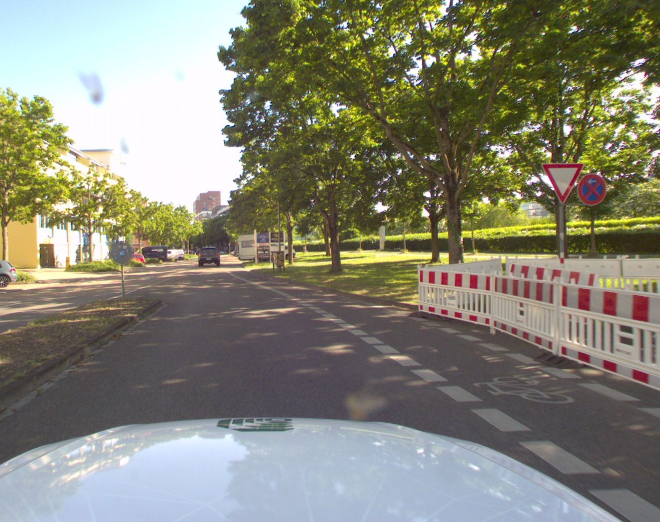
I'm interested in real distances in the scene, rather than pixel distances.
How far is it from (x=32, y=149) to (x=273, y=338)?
930 inches

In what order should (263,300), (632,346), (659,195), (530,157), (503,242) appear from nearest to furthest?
1. (632,346)
2. (263,300)
3. (530,157)
4. (503,242)
5. (659,195)

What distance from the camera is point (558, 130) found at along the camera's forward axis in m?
23.0

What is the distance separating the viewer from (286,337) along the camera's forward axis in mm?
7853

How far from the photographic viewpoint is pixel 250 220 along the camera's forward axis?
45.9m

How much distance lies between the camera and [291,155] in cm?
1869

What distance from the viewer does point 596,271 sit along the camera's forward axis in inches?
402

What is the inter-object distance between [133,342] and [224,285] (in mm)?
12310

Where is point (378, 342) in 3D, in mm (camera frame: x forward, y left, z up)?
(7582, -680, -1272)

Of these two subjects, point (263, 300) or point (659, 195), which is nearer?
point (263, 300)

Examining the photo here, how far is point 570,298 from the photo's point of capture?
631cm

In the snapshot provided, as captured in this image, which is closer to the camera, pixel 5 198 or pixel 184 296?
pixel 184 296

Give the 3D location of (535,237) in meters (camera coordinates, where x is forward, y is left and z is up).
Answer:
(39.31, -15.40, 1.85)

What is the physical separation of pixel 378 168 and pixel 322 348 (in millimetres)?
25747

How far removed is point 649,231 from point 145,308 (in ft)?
106

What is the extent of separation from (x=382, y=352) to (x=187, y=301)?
25.7ft

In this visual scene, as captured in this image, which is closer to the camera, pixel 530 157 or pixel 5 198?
pixel 5 198

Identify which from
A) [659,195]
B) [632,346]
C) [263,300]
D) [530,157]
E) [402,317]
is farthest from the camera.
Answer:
[659,195]

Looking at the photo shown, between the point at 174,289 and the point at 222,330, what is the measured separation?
390 inches

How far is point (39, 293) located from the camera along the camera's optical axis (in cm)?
1795

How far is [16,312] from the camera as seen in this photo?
1139 centimetres

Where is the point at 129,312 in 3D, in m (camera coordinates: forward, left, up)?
(9.65, 4.49, -1.14)

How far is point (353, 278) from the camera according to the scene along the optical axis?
67.8 ft
